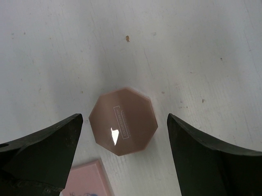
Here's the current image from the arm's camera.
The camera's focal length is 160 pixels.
Distance of the octagonal compact at [123, 122] from the gripper fingertips (cm)? Use a full sentence. -> The Euclidean distance from the gripper fingertips to the octagonal compact at [123, 122] is 0.4 cm.
